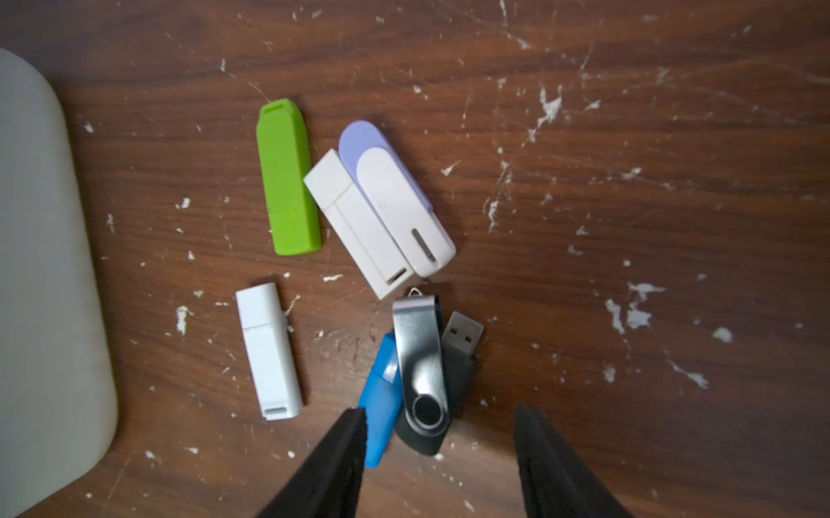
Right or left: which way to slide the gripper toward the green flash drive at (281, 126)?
left
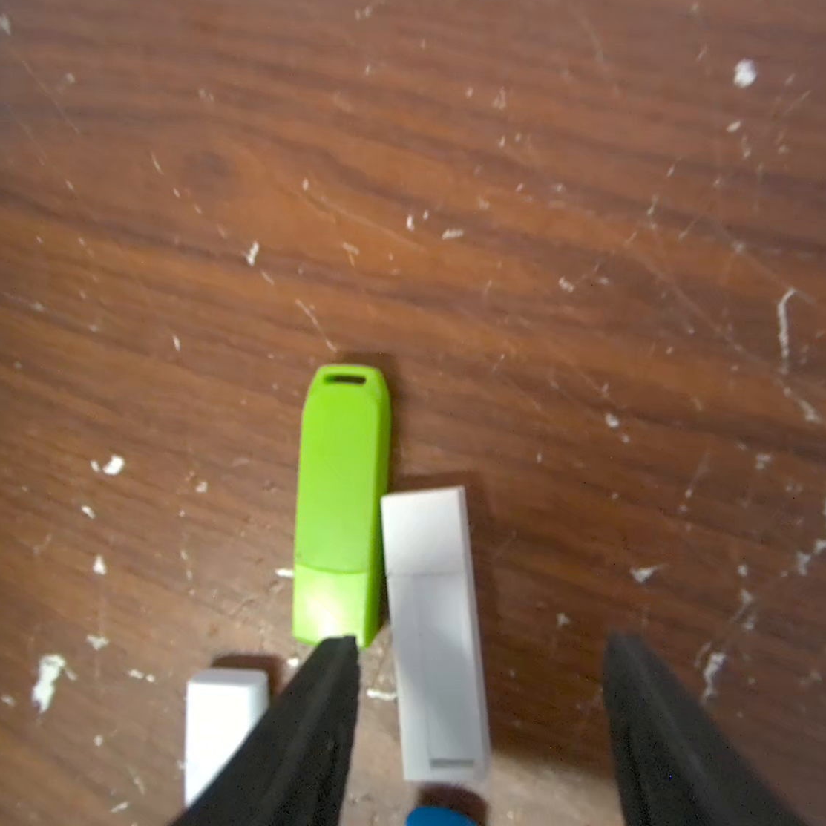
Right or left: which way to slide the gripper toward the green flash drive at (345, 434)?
left
